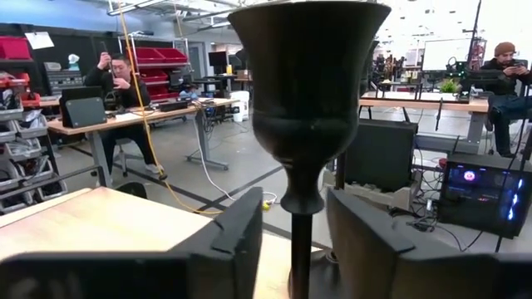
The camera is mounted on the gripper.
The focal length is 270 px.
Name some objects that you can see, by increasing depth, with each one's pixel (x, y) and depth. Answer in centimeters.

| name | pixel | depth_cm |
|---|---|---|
| wooden desk | [100, 219] | 30.1 |
| gray plastic bin | [9, 135] | 163.2 |
| gray plastic bin | [9, 152] | 166.6 |
| gray plastic bin | [24, 133] | 168.2 |
| red storage bin | [11, 48] | 168.6 |
| black computer tower | [482, 193] | 188.8 |
| wooden desk | [477, 109] | 190.1 |
| black computer tower | [381, 154] | 217.5 |
| green potted plant | [448, 86] | 220.1 |
| wooden desk | [93, 134] | 223.7 |
| red storage bin | [144, 55] | 475.3 |
| red storage bin | [146, 75] | 478.6 |
| red storage bin | [170, 55] | 507.9 |
| black monitor | [216, 58] | 535.9 |

